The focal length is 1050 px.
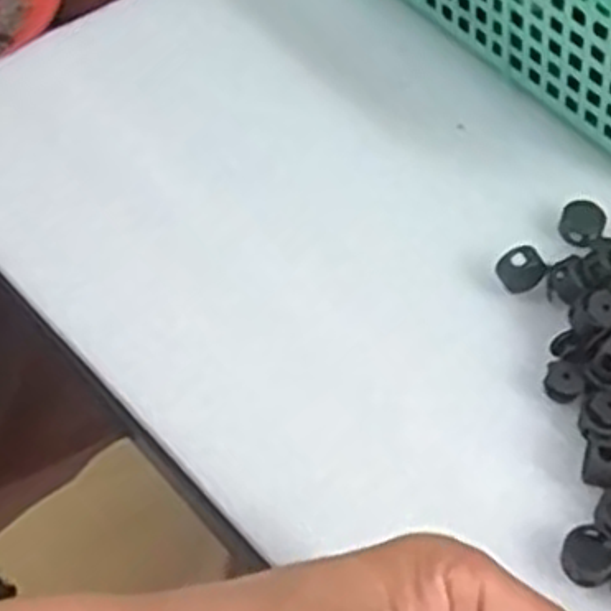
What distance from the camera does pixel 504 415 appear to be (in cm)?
35.6

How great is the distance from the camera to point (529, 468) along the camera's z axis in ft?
1.126

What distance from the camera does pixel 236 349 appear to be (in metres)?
0.376

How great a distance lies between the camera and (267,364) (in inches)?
14.67

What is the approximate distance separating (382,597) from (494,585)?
0.089ft

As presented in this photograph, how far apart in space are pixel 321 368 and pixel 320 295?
3.1cm

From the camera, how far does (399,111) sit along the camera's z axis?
444 millimetres

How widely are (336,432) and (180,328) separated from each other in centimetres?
6.9

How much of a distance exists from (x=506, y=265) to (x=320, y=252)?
7.2 centimetres

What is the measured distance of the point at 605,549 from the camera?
12.54 inches

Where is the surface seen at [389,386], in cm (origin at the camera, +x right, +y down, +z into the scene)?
(3.0, 2.8, 36.6)

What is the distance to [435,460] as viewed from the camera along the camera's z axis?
0.349m

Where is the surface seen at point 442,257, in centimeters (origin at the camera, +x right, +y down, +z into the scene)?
(5.2, -1.8, 39.4)

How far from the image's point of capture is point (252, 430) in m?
0.356

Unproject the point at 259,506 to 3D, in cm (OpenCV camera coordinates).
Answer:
(-1.4, 6.4, 34.1)

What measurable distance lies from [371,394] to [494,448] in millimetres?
47

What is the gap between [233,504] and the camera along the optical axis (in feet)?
1.127
